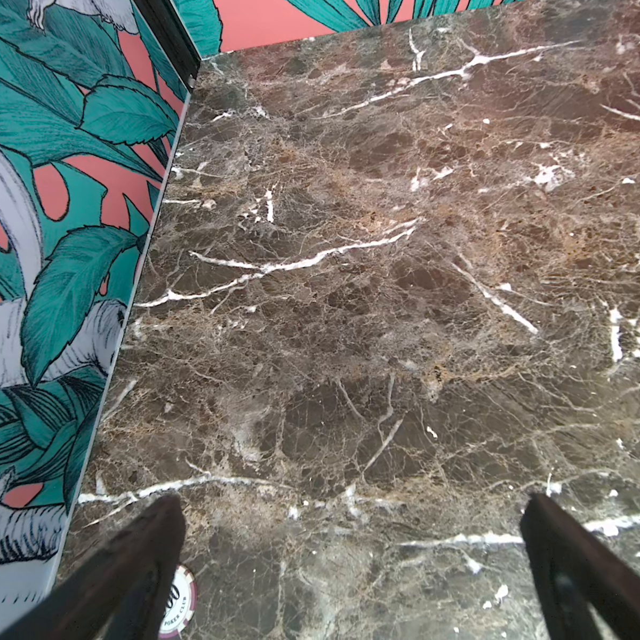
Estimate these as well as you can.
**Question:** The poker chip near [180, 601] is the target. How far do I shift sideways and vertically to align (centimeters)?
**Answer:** left: 11.9 centimetres, down: 19.4 centimetres

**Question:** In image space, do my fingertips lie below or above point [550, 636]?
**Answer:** above

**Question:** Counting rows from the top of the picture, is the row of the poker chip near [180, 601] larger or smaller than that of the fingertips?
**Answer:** larger

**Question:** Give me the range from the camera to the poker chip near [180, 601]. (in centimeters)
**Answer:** 25.0 centimetres

